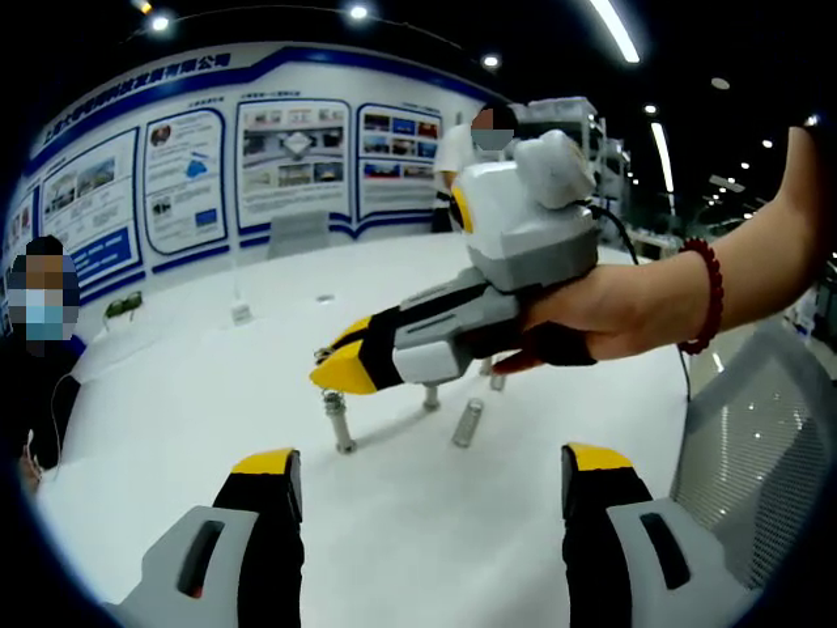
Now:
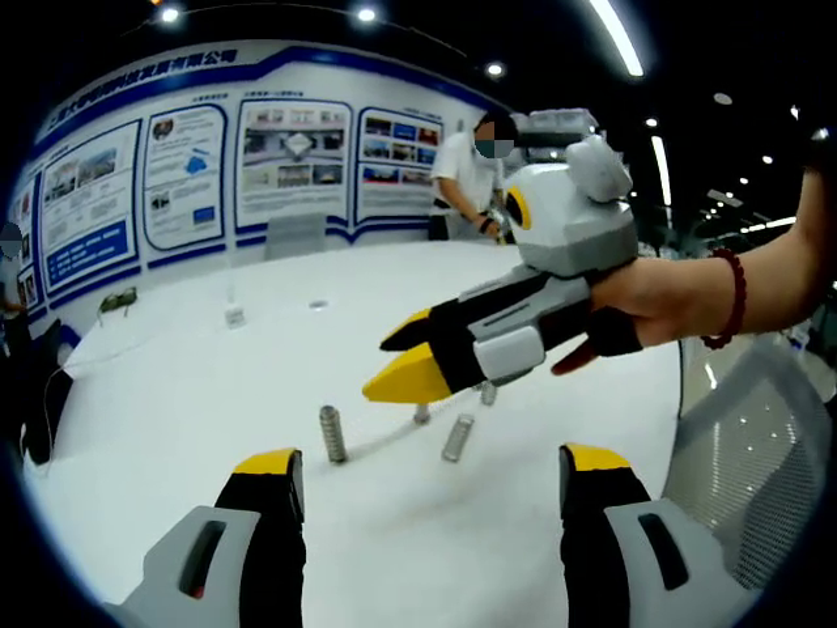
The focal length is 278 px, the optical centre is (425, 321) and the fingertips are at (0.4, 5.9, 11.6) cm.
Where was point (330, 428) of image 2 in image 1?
[336, 418]
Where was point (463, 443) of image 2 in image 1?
[474, 428]
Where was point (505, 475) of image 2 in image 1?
[514, 460]
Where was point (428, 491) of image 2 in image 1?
[436, 477]
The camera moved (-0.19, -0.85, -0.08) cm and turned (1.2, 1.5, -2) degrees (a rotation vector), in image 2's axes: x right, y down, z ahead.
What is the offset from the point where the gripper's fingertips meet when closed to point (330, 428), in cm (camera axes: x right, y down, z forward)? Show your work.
Same point in image 1: (336, 418)
Lens distortion: small
With the camera's turn undone = (336, 418) rotated by (-1.2, -1.5, 2) degrees = (324, 422)
Shift in x = 324 − 330 = -6 px, too small to triangulate
Depth by eye ≈ 18.5 cm
Right of the camera ≈ -7.0 cm
Down from the camera ≈ 7.9 cm
From the fingertips = (right, down, depth) − fingertips = (-7.0, 7.9, 18.5) − (0.4, 5.9, 11.6) = (-7.4, 2.0, 6.9) cm
Between the fingers? no
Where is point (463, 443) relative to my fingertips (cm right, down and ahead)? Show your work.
Same point in image 1: (474, 428)
Lens distortion: small
With the camera's turn undone = (474, 428) rotated by (-1.2, -1.5, 2) degrees = (463, 436)
Shift in y = 436 − 443 = -7 px, too small to triangulate
Depth by eye ≈ 23.0 cm
Right of the camera ≈ 3.4 cm
Down from the camera ≈ 11.0 cm
From the fingertips = (right, down, depth) − fingertips = (3.4, 11.0, 23.0) − (0.4, 5.9, 11.6) = (3.0, 5.1, 11.4) cm
Between the fingers? no
